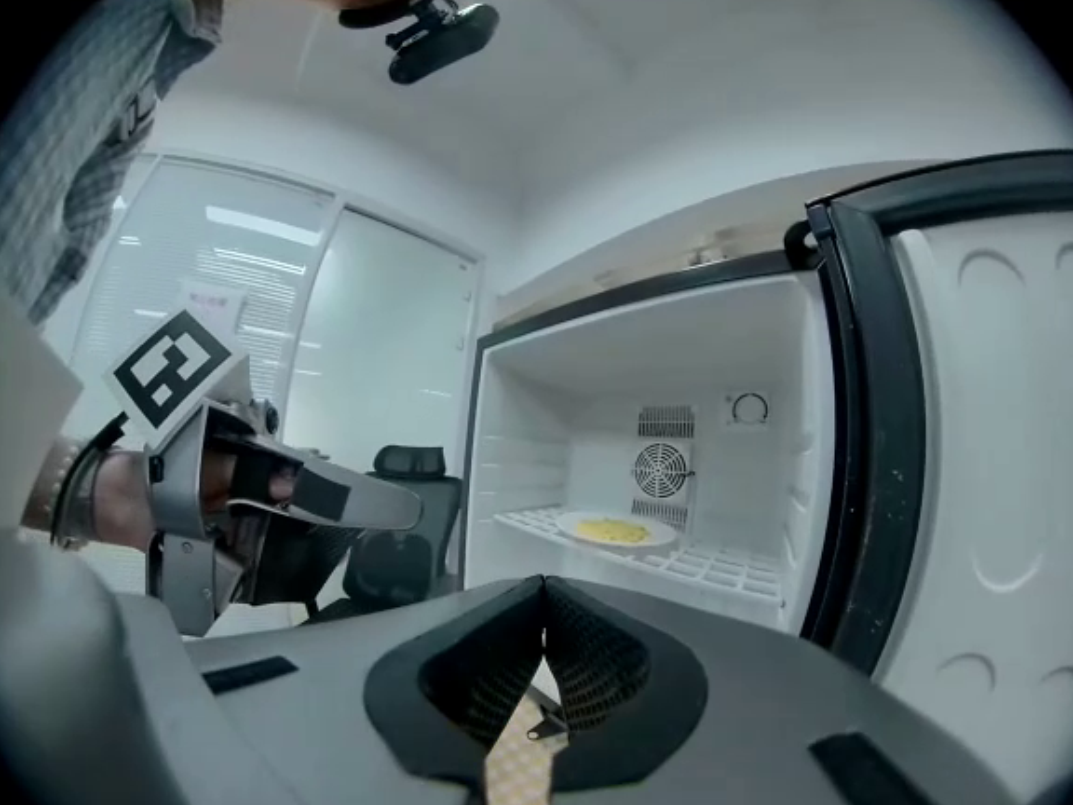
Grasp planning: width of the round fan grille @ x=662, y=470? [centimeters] around 8.0 cm
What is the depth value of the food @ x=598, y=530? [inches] around 12.9 in
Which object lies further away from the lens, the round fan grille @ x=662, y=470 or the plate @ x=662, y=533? the round fan grille
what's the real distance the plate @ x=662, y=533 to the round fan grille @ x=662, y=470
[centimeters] around 10.8 cm
